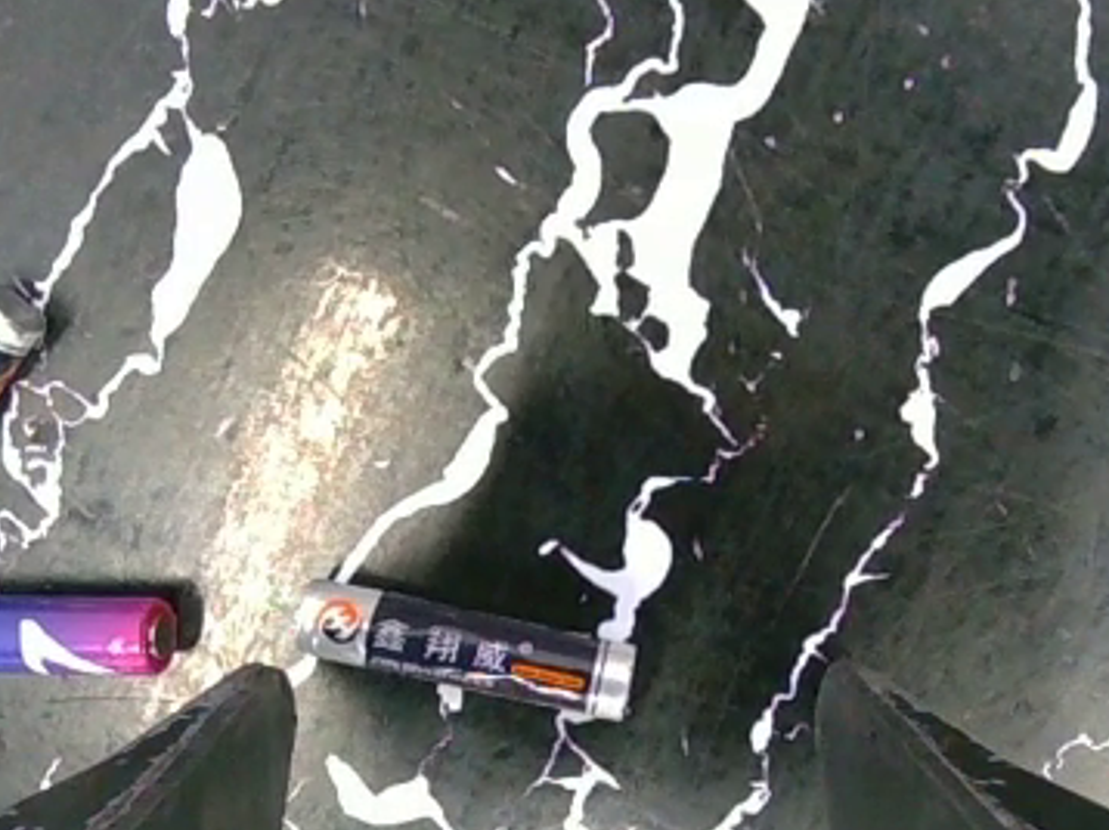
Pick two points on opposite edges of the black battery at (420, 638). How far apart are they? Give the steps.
Physical span ≈ 4.2 cm
Endpoints: (301, 614), (631, 683)
Span in pixels = sqrt((631 - 301)^2 + (683 - 614)^2) = 337 px
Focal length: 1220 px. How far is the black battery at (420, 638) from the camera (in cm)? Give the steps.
Depth = focal length * physical span / span in pixels = 1220 * 4.2 / 337 = 15.2 cm
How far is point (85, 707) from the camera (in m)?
0.167
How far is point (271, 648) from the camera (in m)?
0.162
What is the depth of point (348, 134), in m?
0.147
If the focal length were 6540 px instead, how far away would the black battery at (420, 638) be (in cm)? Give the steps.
Depth = focal length * physical span / span in pixels = 6540 * 4.2 / 337 = 81.5 cm
